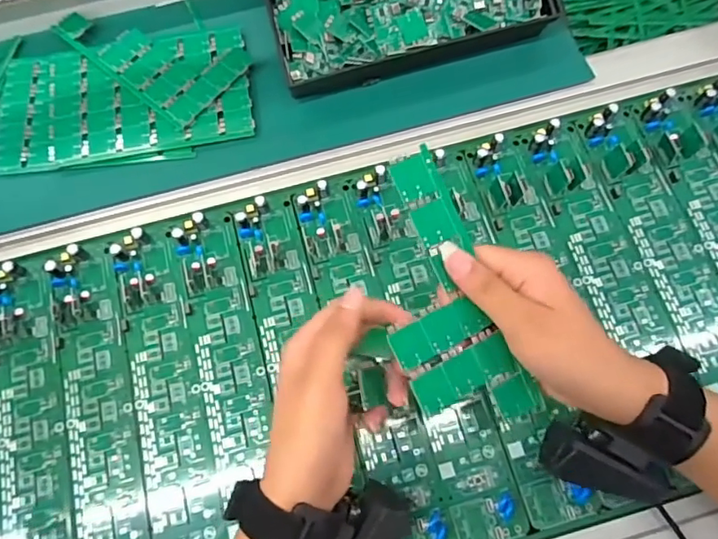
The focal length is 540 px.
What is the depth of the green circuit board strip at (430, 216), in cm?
29.9
